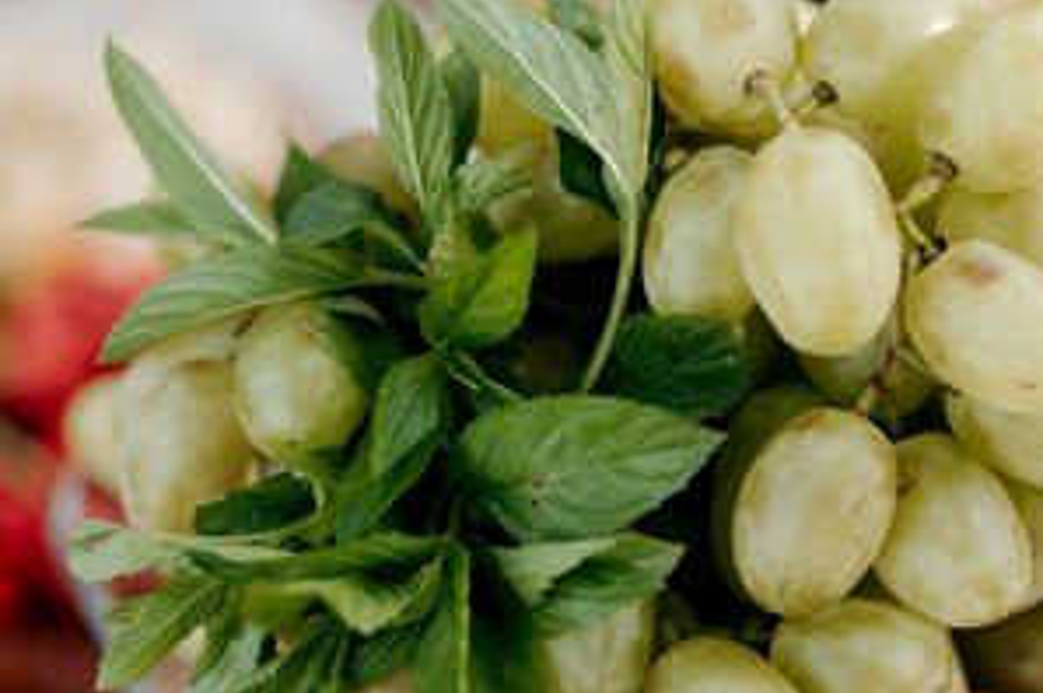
**What is the depth value of the green leaf at (x=229, y=288)? A rough figure will do.**
0.50m.

